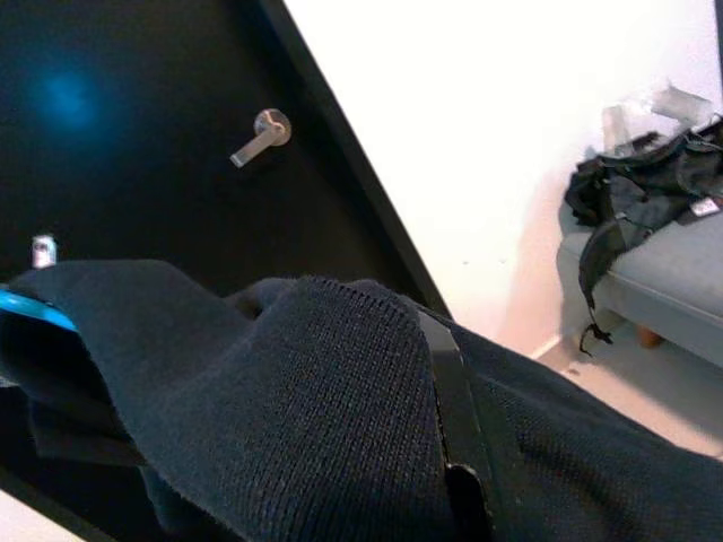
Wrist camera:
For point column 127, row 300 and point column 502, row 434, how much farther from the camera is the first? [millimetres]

50

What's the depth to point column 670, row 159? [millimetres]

880

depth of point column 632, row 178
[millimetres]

899

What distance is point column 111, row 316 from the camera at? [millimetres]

117

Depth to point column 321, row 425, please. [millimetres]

67

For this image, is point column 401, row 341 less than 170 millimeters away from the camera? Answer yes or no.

Yes

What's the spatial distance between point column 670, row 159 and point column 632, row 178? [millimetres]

73

